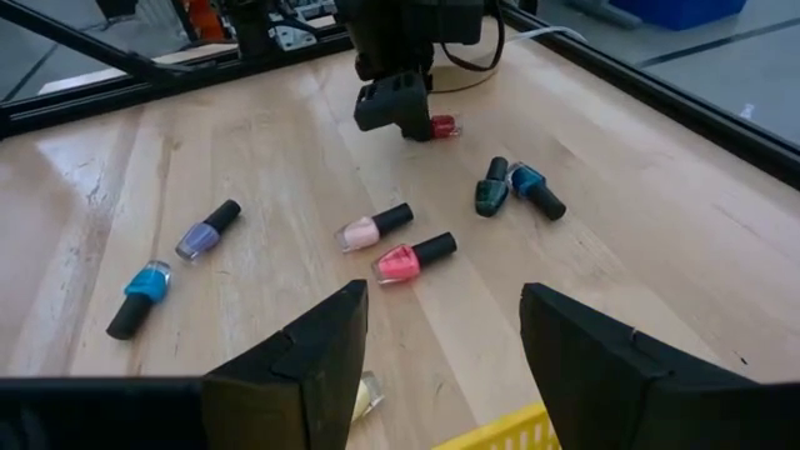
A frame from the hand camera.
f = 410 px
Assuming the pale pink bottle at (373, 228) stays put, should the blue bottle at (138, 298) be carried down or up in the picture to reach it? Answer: up
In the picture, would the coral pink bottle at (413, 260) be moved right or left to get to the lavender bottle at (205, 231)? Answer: left
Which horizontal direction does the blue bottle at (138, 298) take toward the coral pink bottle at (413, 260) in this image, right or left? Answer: right
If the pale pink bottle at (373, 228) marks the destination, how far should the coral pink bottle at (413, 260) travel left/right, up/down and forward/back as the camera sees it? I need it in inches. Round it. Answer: 1 left, 1 up, 1 forward
